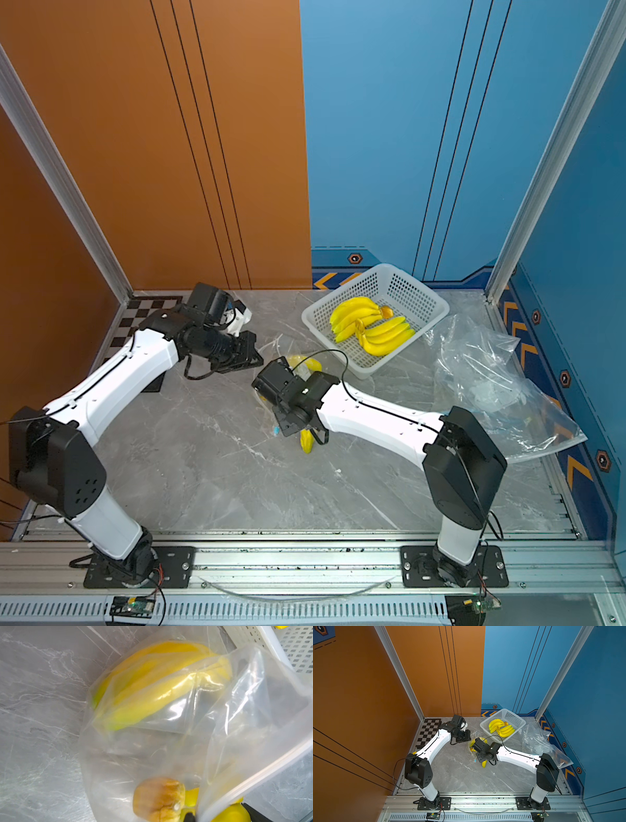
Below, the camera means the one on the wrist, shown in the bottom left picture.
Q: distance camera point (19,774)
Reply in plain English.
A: In this image, the depth of point (19,774) is roughly 234mm.
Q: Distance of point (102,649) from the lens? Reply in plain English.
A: Point (102,649) is at a depth of 241mm.
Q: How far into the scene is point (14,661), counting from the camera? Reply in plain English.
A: Relative to the camera, point (14,661) sits at a depth of 219mm.
